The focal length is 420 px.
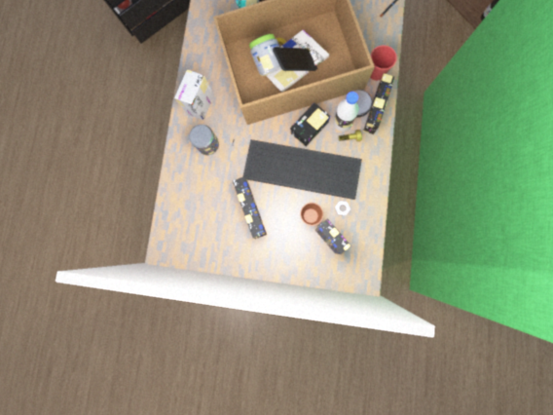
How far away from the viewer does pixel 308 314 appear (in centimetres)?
83.4

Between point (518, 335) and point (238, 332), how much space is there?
135.1 centimetres

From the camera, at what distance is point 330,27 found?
54.22 inches

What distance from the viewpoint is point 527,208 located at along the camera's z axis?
111.4cm

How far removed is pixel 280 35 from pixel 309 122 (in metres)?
0.34

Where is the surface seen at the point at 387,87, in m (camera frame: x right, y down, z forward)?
(0.332, -0.363, 1.259)

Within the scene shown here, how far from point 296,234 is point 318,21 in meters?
0.71

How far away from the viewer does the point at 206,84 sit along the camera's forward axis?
4.152 ft

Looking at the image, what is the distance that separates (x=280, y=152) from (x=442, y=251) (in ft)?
2.73

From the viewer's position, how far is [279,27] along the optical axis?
4.544 ft

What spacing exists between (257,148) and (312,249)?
14.17 inches

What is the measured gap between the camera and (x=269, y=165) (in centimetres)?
132.9

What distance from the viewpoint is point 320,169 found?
1320 millimetres

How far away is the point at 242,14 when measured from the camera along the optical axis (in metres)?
1.24

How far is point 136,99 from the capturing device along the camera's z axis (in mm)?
2307

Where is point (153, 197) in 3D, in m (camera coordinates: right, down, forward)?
(-0.660, -0.056, 2.251)

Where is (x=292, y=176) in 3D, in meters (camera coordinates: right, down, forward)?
(0.049, -0.097, 1.322)
